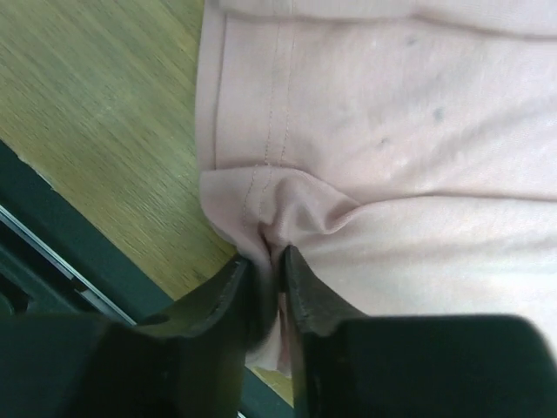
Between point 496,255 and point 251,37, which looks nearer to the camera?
point 251,37

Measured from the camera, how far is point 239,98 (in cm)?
13.4

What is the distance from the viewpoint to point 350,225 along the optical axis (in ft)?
0.47

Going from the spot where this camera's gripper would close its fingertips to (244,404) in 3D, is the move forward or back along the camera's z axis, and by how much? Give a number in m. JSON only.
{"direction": "forward", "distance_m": 0.025}

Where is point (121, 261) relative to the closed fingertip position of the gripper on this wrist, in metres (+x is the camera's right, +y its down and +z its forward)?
(-0.066, 0.003, 0.004)

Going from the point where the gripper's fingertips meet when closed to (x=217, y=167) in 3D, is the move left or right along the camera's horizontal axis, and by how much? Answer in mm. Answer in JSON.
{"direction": "left", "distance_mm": 20}

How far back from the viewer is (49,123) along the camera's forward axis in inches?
5.41

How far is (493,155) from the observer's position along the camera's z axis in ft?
0.46

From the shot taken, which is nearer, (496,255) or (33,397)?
(33,397)

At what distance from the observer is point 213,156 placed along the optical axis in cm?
13.9

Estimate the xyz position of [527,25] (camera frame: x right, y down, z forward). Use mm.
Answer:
(95, -71, 130)

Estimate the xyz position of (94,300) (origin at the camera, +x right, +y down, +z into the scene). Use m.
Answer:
(-0.086, 0.041, 0.157)

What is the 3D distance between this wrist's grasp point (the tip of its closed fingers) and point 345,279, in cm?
3.5

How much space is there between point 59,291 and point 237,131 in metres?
0.11

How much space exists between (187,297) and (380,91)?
0.10 meters

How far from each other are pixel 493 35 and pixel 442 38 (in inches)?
0.79

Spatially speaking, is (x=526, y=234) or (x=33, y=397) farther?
(x=526, y=234)

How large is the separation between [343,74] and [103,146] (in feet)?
0.33

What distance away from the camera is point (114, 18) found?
12.9cm

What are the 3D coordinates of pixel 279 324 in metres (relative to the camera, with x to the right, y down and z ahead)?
(0.000, 0.047, 0.142)

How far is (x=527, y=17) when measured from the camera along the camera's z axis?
0.13 metres

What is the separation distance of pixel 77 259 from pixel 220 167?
3.06 inches

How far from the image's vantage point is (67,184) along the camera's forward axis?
14.4cm

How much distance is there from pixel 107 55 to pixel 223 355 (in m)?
0.12

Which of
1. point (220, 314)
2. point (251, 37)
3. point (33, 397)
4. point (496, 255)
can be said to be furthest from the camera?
point (496, 255)

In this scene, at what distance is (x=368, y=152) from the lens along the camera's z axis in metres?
0.14

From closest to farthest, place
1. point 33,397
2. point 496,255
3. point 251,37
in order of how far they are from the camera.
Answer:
point 33,397
point 251,37
point 496,255
